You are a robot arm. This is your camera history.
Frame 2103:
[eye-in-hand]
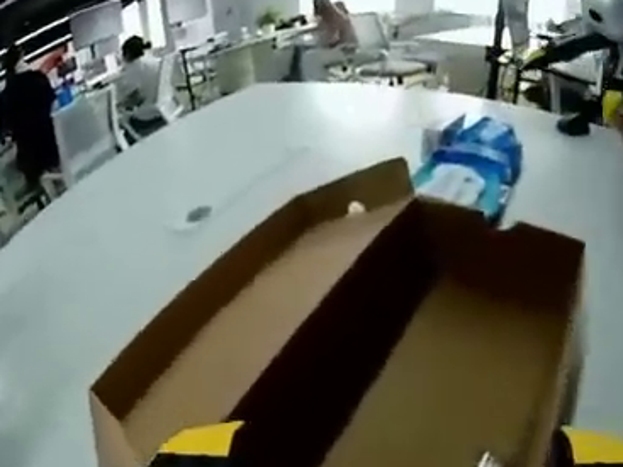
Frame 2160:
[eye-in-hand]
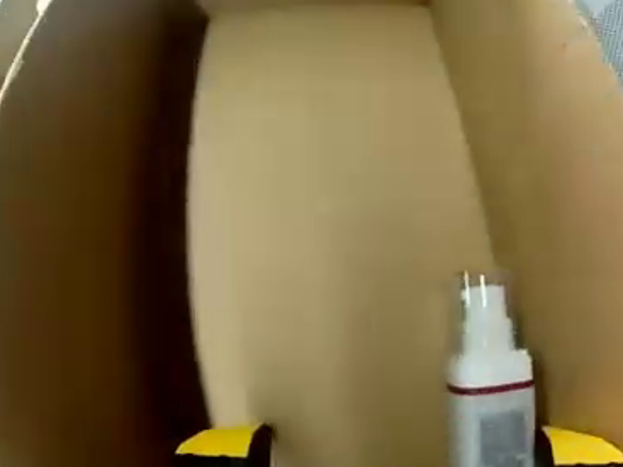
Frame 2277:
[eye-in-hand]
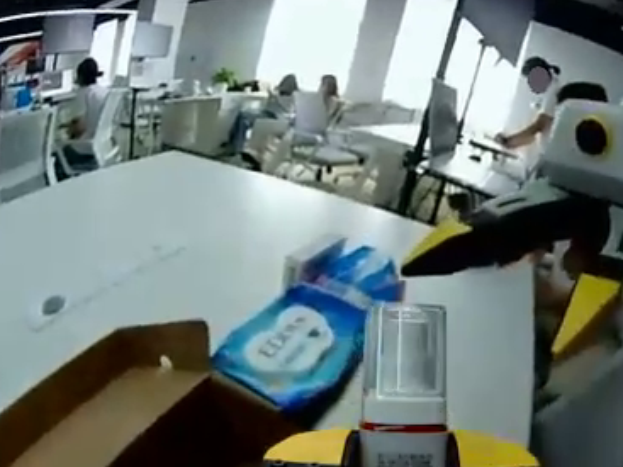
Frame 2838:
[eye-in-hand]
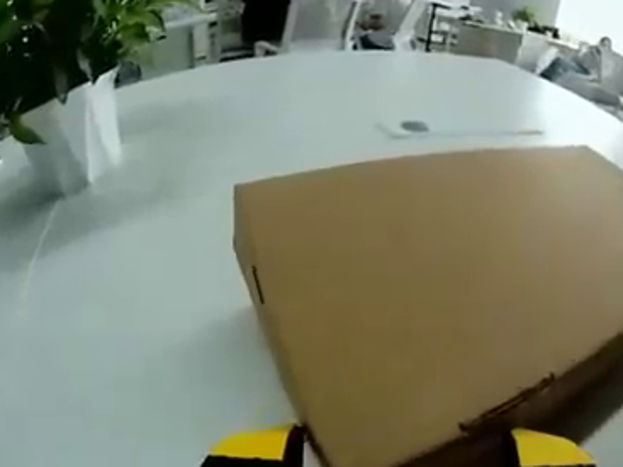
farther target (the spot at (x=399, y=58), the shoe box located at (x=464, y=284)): spot at (x=399, y=58)
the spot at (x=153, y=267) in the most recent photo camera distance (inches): 11.2
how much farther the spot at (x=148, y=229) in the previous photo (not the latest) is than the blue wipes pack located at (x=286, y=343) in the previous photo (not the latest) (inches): 11.1
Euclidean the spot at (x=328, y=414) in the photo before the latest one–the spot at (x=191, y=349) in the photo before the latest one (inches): 6.0
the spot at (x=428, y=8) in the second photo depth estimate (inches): 6.9
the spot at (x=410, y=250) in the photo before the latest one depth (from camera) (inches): 26.9
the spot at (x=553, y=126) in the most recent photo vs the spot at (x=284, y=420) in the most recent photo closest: spot at (x=284, y=420) in the most recent photo
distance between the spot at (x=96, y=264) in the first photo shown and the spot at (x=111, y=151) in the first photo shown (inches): 69.6
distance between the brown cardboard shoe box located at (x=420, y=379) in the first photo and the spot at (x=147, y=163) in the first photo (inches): 30.3
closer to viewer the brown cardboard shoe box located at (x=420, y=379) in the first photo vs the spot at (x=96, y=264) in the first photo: brown cardboard shoe box located at (x=420, y=379) in the first photo
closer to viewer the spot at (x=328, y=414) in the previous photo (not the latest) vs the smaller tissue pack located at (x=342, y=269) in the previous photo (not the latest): spot at (x=328, y=414) in the previous photo (not the latest)
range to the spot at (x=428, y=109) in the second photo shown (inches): 6.2
